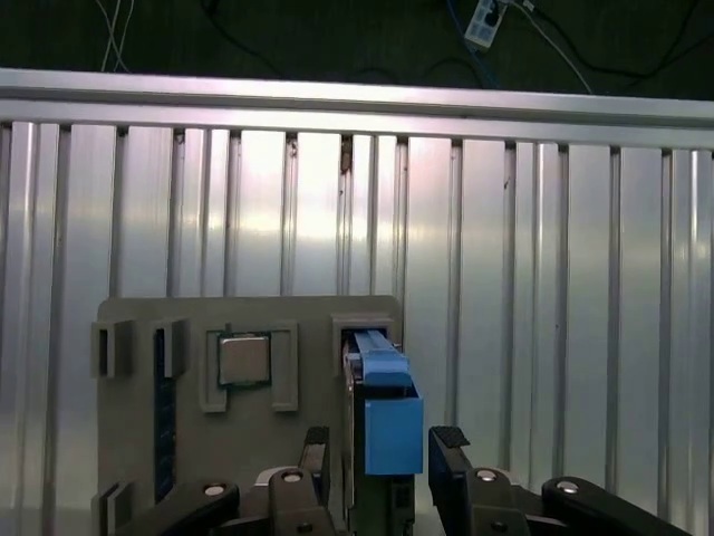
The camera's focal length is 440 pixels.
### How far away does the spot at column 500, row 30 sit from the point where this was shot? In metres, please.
1.180 metres

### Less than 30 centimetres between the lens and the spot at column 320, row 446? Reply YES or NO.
YES

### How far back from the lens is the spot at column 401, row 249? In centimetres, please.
32.1 centimetres

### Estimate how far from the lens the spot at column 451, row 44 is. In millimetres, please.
1169 millimetres

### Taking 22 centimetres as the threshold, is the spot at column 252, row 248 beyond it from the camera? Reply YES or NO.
YES

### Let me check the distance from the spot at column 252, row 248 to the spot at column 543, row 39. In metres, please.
1.221 metres

